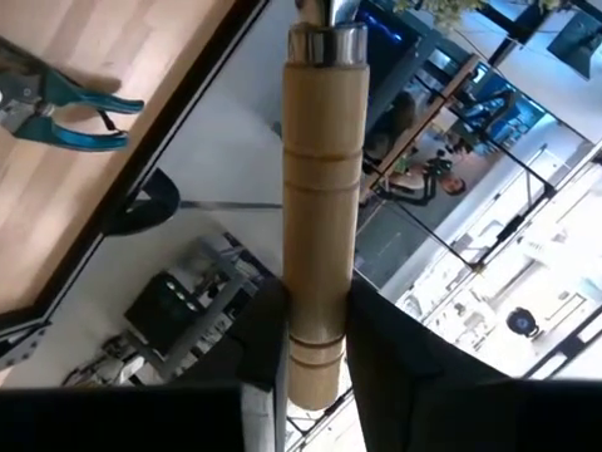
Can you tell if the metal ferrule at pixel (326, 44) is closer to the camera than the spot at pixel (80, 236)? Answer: yep
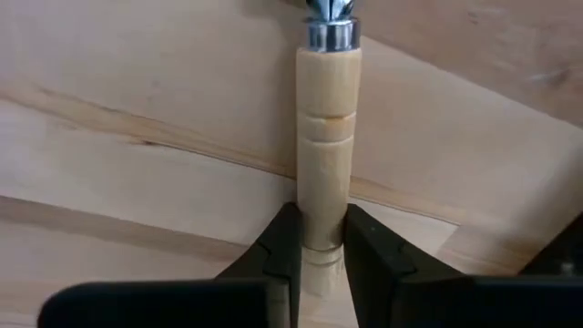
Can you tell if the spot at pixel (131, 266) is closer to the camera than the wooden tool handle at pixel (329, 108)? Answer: nope
